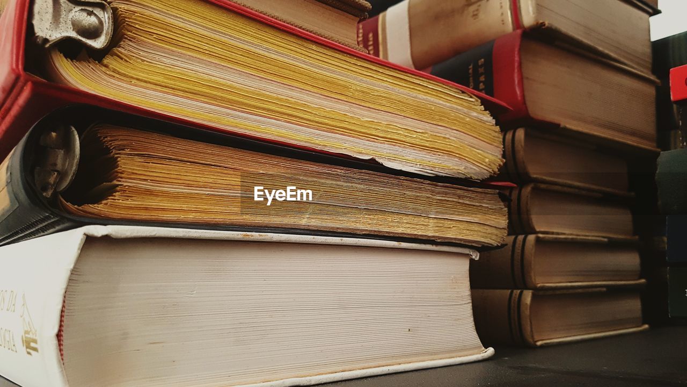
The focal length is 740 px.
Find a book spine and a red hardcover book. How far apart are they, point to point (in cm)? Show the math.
Book spine: at (490, 72), depth ≈ 60.1 cm
Red hardcover book: at (561, 90), depth ≈ 61.8 cm
Gap in the image plane ≈ 6.3 cm
Depth gap = 61.8 − 60.1 = 1.7 cm
Total distance = √(gap in the image plane² + depth gap²) = √(6.3² + 1.7²) = 6.5 cm
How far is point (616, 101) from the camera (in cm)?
67.7
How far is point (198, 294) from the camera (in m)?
0.39
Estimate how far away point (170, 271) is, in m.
0.38
